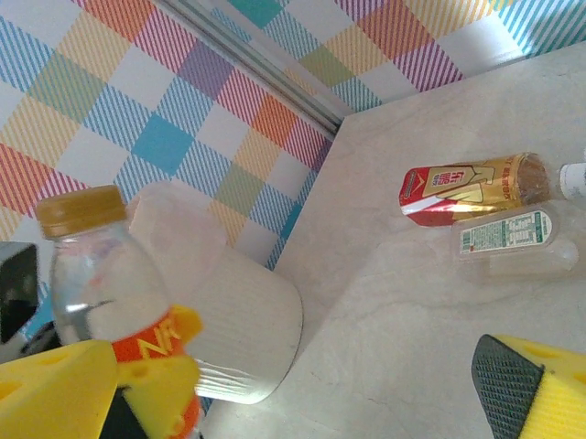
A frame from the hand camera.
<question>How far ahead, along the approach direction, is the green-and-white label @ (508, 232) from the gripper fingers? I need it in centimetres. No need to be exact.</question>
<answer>21 centimetres</answer>
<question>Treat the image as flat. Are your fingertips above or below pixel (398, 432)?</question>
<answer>above</answer>
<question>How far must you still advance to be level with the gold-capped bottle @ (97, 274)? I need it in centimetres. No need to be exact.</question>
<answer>8 centimetres</answer>
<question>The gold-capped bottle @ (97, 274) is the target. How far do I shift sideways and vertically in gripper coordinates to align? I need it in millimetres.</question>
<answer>97 millimetres left; 31 millimetres down</answer>
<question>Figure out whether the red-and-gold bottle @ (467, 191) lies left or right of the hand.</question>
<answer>right</answer>
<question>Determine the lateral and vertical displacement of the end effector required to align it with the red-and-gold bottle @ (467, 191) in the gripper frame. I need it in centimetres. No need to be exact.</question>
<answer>18 centimetres right; 6 centimetres down</answer>
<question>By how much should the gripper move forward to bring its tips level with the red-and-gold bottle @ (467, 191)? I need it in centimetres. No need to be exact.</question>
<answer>27 centimetres</answer>
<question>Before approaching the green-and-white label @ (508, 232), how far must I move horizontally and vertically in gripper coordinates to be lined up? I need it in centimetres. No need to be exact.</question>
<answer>19 centimetres right; 8 centimetres down</answer>
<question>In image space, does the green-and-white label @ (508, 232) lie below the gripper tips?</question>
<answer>no</answer>
